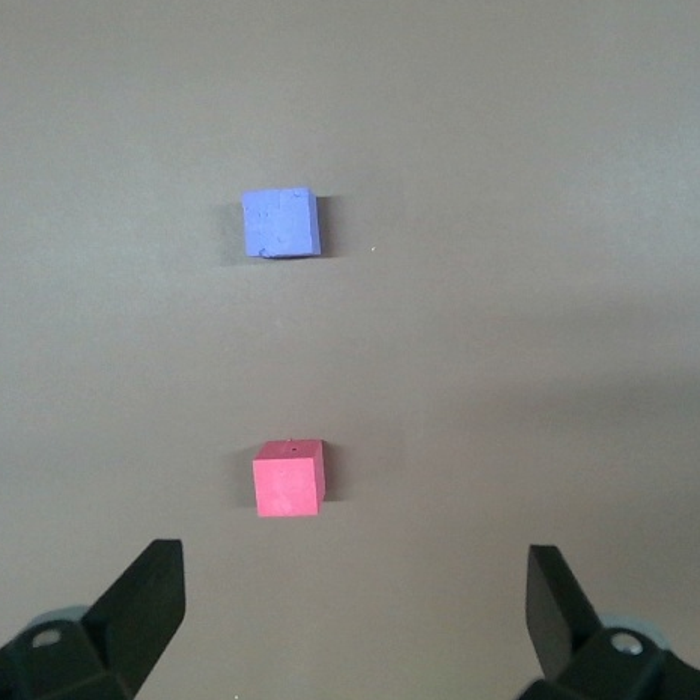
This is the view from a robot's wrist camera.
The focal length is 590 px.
Q: If the screen darkens row by row starting at the top, which of the red cube at pixel (286, 482) or the purple cube at pixel (280, 223) goes dark first?
A: the purple cube
Q: If the picture were flipped upside down, would the red cube at pixel (286, 482) be below the purple cube at pixel (280, 223)?
A: no
